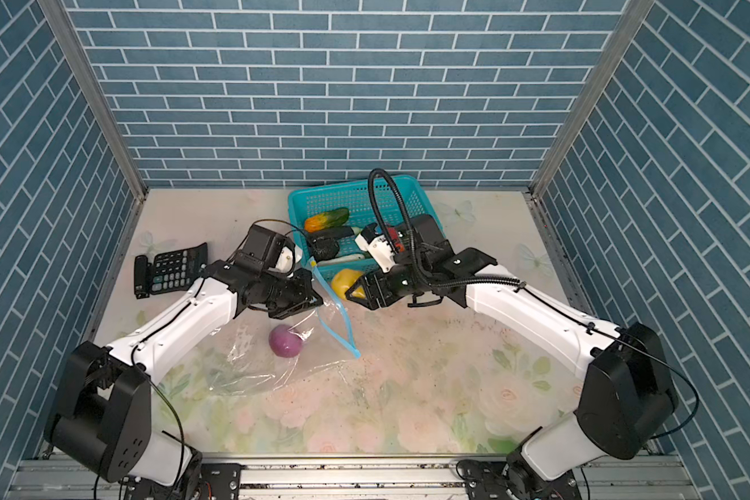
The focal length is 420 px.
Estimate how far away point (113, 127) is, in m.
1.074
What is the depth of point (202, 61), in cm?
96.2
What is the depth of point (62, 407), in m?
0.443
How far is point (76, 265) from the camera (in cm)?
95.7
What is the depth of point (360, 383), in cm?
87.5
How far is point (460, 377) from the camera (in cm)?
88.5
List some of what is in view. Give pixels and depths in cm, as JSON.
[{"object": "black desk calculator", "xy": [164, 263], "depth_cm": 104.8}]
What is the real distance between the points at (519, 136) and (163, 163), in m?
0.997
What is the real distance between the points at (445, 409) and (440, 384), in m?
0.048
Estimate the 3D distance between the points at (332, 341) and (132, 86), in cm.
76.4
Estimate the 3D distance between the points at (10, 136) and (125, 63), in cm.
32.2
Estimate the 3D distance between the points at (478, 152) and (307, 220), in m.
0.517
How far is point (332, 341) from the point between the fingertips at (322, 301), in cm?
7.9
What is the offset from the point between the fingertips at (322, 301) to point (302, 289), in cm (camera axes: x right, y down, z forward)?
-3.6, -3.9, -9.2
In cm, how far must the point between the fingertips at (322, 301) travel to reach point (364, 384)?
20.4
